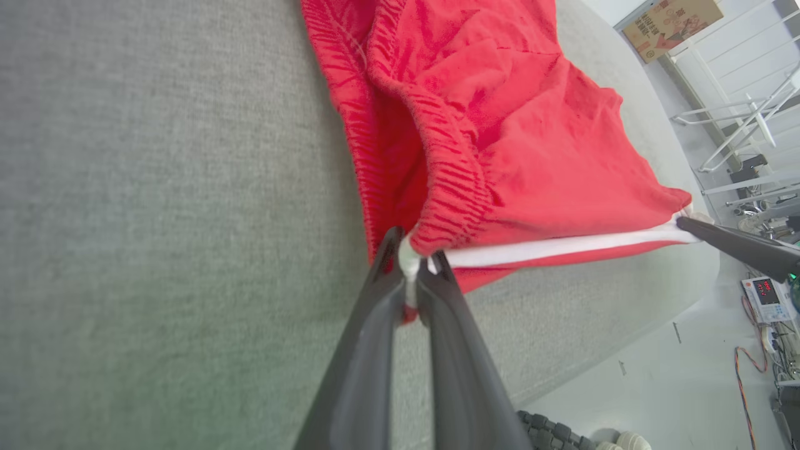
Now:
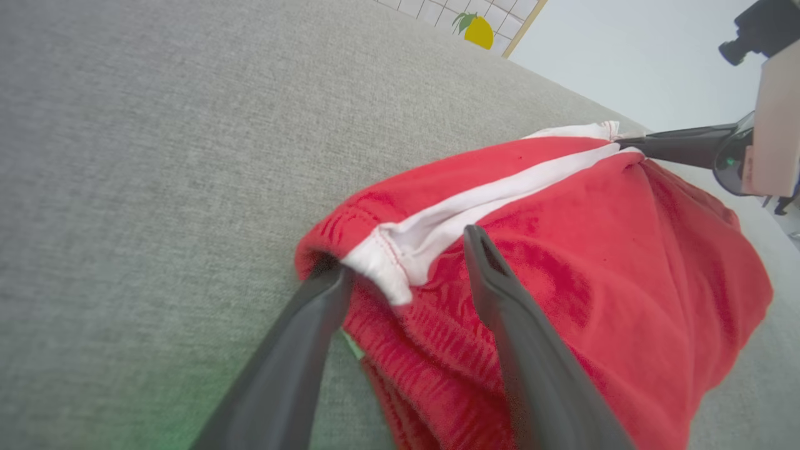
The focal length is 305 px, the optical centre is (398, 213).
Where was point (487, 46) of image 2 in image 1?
out of view
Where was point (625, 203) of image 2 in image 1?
out of view
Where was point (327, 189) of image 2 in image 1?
out of view
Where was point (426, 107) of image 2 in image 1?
out of view
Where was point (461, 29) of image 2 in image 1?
out of view
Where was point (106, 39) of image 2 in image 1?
out of view
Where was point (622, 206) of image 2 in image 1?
out of view
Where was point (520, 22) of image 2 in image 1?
out of view
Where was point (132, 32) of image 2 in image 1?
out of view
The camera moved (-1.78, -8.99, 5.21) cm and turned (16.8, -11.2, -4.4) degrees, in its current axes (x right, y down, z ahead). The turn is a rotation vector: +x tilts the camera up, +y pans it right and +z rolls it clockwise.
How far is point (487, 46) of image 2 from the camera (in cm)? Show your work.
In image 1: out of view, so can't triangulate
Depth ≈ 75.6 cm
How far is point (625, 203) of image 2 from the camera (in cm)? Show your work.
In image 1: out of view, so can't triangulate
Depth ≈ 18.8 cm
